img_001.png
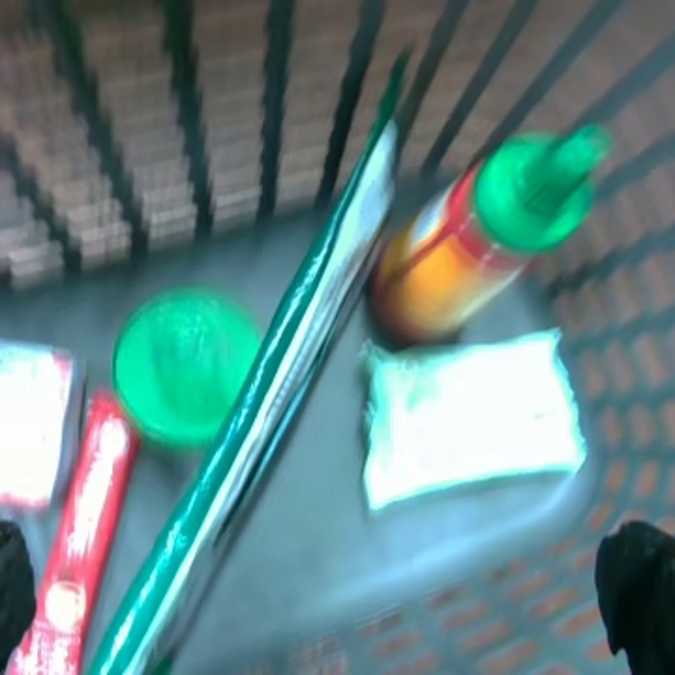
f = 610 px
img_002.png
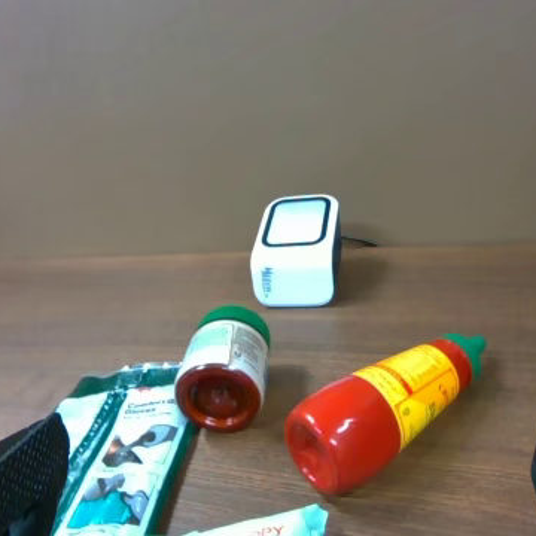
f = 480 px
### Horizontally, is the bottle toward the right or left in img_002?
right

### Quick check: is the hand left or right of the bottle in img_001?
left

